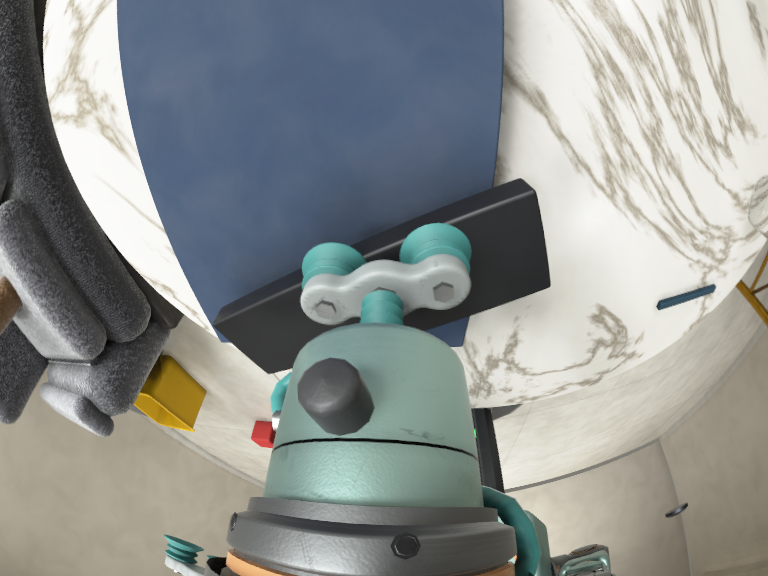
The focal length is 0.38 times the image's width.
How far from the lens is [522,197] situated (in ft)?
0.358

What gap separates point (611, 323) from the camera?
263 millimetres

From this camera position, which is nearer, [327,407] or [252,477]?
[327,407]

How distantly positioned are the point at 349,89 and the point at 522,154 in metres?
0.118

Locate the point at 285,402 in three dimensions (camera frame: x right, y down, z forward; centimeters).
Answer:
(-2.4, 2.8, 6.4)

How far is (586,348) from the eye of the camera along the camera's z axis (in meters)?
0.291

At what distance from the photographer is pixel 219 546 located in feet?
6.305

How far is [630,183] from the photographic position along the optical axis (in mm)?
162

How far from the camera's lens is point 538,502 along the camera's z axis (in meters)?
3.074

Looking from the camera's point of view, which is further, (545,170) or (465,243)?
(545,170)

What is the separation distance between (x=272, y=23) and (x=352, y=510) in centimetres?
17.6

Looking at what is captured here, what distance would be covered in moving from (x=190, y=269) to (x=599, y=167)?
1.036 feet

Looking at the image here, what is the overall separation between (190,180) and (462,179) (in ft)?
0.528

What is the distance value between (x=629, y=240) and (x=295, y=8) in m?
0.299

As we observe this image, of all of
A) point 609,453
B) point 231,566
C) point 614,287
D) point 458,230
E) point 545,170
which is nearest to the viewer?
point 231,566

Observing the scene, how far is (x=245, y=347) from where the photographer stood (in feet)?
0.587

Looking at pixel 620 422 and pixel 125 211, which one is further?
pixel 620 422

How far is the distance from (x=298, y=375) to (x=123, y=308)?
982mm

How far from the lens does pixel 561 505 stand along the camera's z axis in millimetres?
2898

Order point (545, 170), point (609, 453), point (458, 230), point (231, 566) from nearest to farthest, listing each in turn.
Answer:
point (231, 566), point (458, 230), point (545, 170), point (609, 453)

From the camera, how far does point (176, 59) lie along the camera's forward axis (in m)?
0.094

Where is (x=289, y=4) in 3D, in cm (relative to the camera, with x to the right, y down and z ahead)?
(-4.4, -13.3, 8.4)

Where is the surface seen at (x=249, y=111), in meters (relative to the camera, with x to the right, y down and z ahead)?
(-0.070, -0.091, 0.120)
